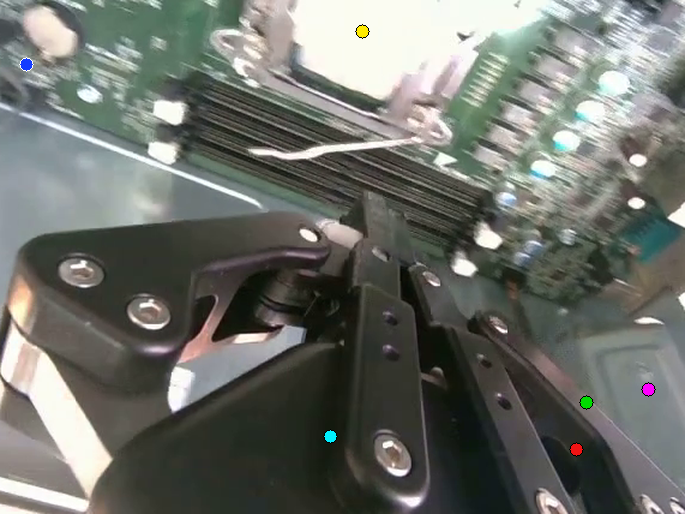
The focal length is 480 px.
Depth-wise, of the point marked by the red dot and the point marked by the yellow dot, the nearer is the point marked by the red dot.
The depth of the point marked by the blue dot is 20 cm.
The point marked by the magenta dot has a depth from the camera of 18 cm.
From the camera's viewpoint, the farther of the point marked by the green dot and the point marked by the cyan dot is the point marked by the green dot.
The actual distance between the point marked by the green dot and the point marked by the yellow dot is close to 14 cm.
